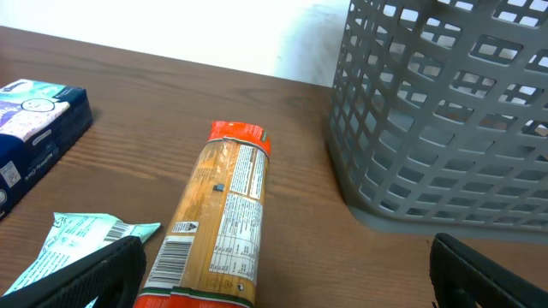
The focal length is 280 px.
**You're looking through the wrist camera. How would you move to aim straight at the orange-ended packet at pixel (202, 276) in centimetres? Roughly is fine.**
5 left; 10 down

**How far in front of the end effector tip, along its axis, is the orange-ended packet at pixel (202, 276) in centimetres? Roughly is fine. Number only.**
7

**How far away along the pointing direction is the blue tissue pack at pixel (46, 120) from the gripper fingertips in centimetres? Roughly is fine. Number only.**
19

**Looking at the image, how far left or right of the fingertips is the blue tissue pack at pixel (46, 120) in centimetres? Roughly is fine.**
23 left

